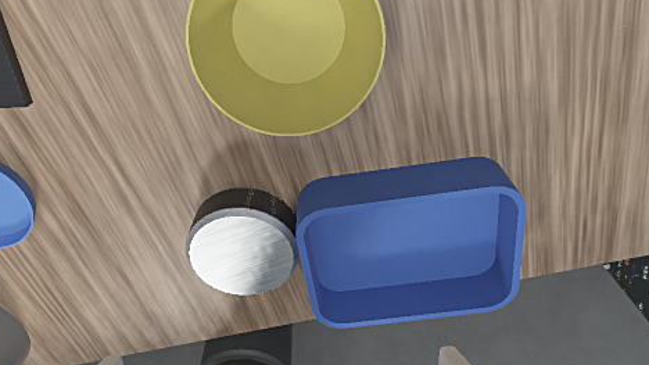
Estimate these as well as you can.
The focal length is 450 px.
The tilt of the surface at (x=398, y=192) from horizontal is 88 degrees.
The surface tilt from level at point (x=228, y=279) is 0 degrees.
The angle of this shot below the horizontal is 57 degrees.
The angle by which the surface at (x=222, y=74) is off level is 65 degrees.
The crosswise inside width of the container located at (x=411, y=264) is 11.0 centimeters.
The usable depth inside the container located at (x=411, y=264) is 3.5 centimeters.
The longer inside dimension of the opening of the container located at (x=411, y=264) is 14.9 centimeters.
